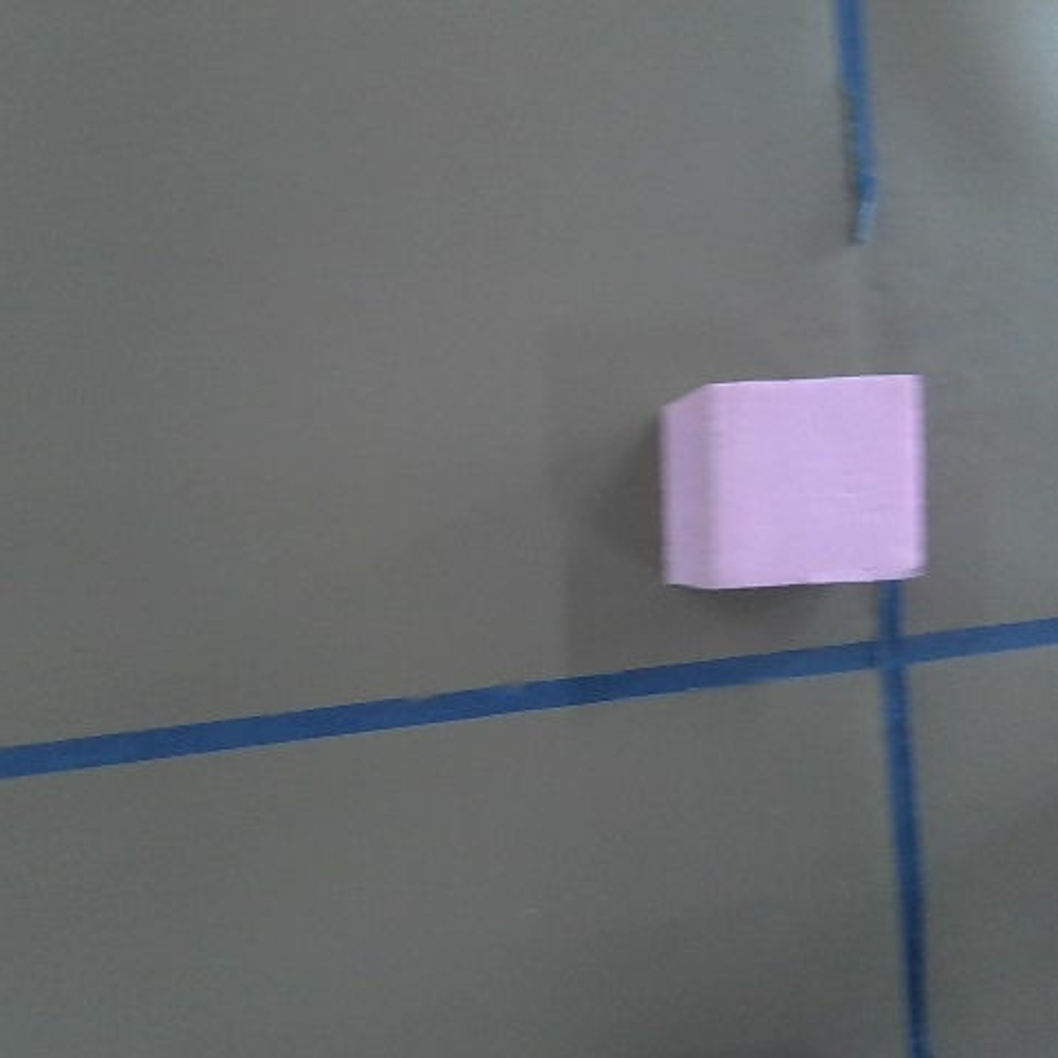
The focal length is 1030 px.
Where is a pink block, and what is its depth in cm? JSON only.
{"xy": [792, 479], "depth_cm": 29.6}
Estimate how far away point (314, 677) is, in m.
0.337
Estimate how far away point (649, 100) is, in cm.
35.3
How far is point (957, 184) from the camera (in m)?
0.366
